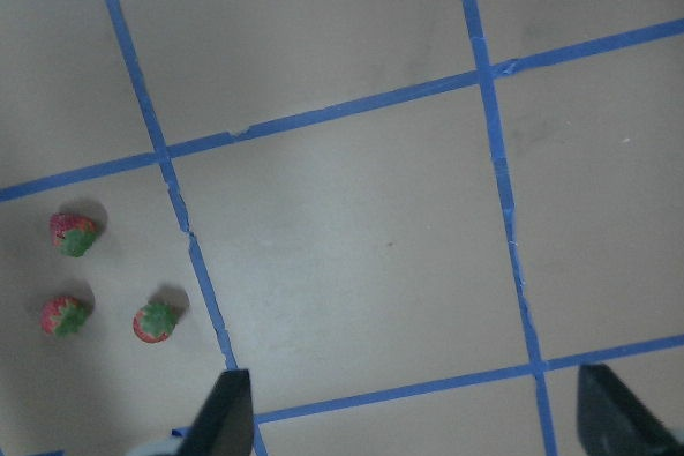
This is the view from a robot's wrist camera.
(1) Determine if the end effector, advanced 15cm along its pointing direction, would still be short of the strawberry at [65, 314].
Solution: yes
(2) From the wrist camera, does the strawberry at [65, 314] show up left or right of the gripper?
Solution: left
